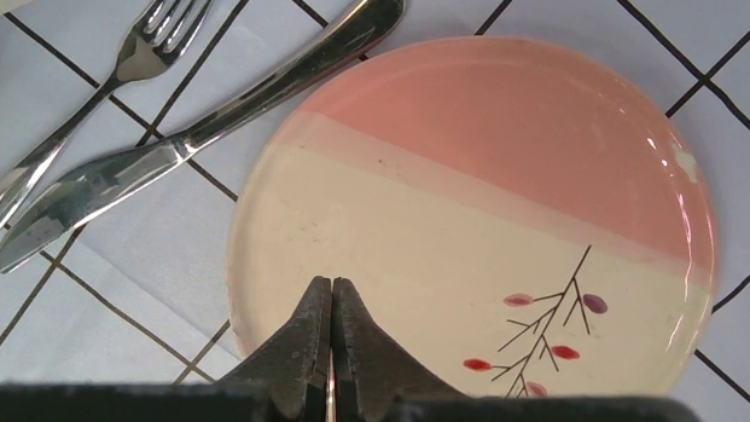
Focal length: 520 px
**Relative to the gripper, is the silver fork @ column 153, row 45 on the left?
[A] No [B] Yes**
[B] Yes

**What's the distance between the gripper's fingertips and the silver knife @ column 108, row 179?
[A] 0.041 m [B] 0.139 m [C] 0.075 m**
[B] 0.139 m

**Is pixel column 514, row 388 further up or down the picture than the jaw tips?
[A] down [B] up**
[A] down

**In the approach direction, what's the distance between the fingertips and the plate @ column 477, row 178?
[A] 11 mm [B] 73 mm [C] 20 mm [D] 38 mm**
[B] 73 mm

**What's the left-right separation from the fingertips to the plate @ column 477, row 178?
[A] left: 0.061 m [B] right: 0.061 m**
[B] right: 0.061 m

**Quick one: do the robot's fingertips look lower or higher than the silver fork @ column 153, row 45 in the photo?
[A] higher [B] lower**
[B] lower

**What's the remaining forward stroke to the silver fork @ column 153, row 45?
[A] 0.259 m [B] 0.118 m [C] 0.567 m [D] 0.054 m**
[B] 0.118 m

